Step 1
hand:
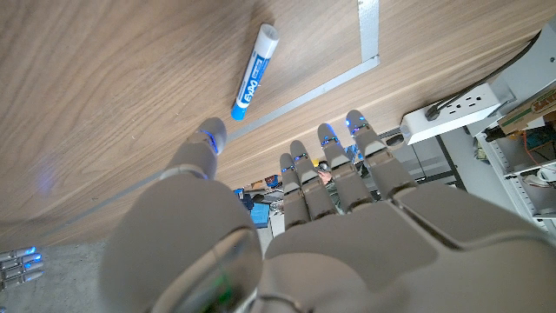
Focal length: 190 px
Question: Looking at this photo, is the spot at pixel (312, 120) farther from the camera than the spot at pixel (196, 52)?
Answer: Yes.

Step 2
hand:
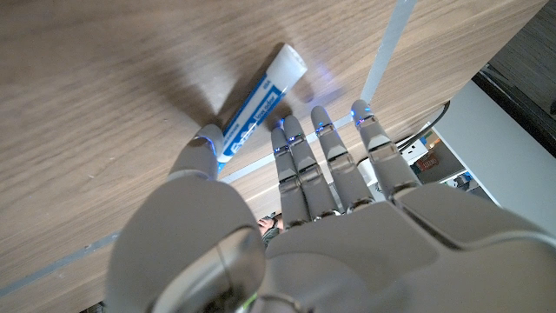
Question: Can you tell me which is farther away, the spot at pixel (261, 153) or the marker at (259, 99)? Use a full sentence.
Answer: Comparing how far the spot at pixel (261, 153) and the marker at (259, 99) are from the camera, the farther is the spot at pixel (261, 153).

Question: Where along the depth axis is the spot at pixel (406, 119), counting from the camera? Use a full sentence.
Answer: The distance from the camera to the spot at pixel (406, 119) is 334 mm.

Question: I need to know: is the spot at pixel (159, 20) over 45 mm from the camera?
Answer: Yes.

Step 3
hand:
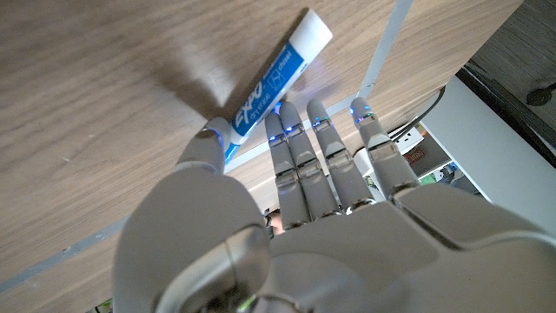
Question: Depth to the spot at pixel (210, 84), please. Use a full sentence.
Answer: In camera coordinates, the spot at pixel (210, 84) has a depth of 114 mm.

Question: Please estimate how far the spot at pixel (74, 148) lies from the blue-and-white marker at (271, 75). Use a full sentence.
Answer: A string stretched from the spot at pixel (74, 148) to the blue-and-white marker at (271, 75) would measure 117 mm.

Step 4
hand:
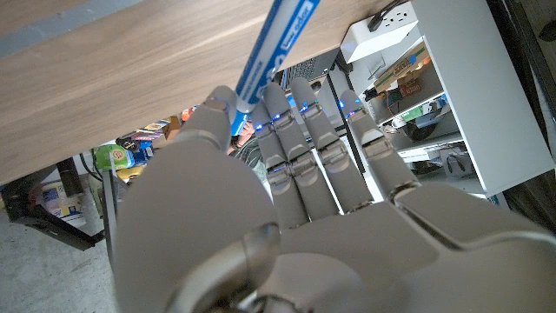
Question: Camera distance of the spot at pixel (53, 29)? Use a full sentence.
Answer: From the lens, the spot at pixel (53, 29) is about 261 mm away.

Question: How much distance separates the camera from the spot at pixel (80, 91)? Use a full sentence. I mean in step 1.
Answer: In camera coordinates, the spot at pixel (80, 91) has a depth of 194 mm.

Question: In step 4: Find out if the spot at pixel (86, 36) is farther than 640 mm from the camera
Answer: No.

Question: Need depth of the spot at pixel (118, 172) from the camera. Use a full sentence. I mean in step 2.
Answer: The camera's distance to the spot at pixel (118, 172) comes out to 141 mm.

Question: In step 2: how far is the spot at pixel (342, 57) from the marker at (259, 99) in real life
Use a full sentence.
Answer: The distance of the marker at (259, 99) from the spot at pixel (342, 57) is about 74 mm.

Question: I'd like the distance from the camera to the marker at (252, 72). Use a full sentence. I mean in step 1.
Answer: The photo places the marker at (252, 72) at a depth of 203 mm.

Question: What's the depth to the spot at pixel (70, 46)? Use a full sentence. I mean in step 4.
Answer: Measured from the camera, the spot at pixel (70, 46) is 292 mm away.

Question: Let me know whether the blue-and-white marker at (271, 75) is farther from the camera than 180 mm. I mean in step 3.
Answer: No.

